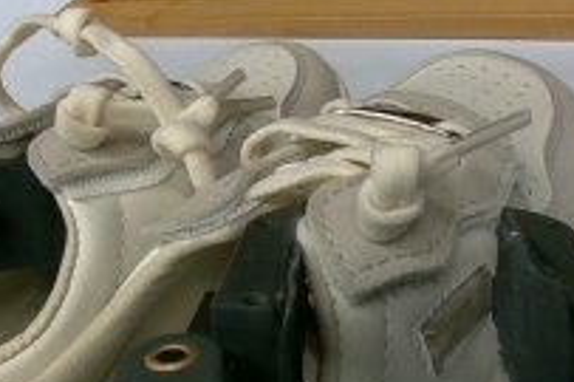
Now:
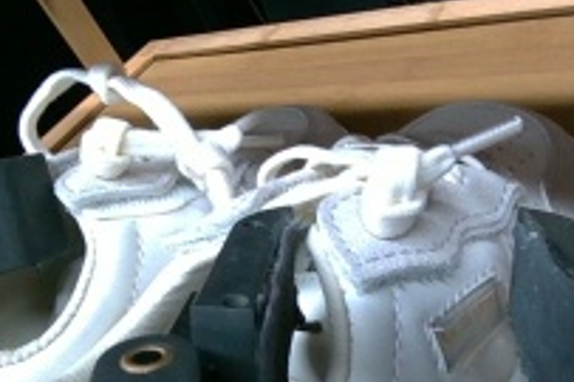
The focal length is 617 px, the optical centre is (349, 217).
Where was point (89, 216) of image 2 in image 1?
moved
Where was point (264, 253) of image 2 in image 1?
on the gripper
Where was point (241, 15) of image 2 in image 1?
out of view
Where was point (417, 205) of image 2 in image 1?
moved
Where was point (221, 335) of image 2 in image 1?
on the gripper
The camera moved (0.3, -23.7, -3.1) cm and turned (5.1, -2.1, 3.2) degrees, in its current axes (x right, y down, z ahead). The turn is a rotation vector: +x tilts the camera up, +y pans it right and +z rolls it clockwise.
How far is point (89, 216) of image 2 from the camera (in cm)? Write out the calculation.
Same point in image 1: it moved, so can't triangulate
Depth: about 12.3 cm
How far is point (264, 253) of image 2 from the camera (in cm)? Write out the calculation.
Same point in image 1: it moves with the camera, so can't triangulate
Depth: about 8.0 cm
